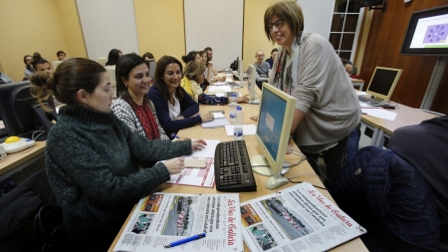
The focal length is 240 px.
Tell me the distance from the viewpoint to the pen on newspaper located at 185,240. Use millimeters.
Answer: 767 mm
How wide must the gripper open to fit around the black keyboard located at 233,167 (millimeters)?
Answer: 160 mm
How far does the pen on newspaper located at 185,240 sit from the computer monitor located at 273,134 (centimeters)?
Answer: 52 cm
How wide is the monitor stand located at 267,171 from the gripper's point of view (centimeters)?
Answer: 20 cm
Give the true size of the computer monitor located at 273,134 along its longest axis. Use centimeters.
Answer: 41 cm
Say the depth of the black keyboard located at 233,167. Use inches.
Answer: 43 in
